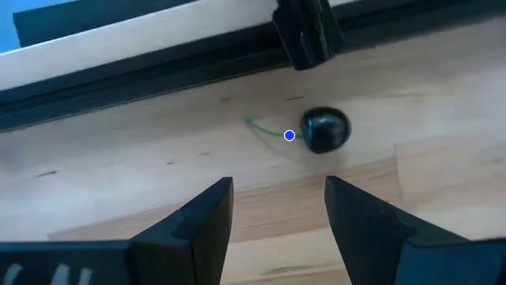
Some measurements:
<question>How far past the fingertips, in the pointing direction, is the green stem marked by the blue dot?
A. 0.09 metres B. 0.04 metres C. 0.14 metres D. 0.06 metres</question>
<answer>B</answer>
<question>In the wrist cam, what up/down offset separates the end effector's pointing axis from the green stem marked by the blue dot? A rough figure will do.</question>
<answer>0.01 metres up</answer>
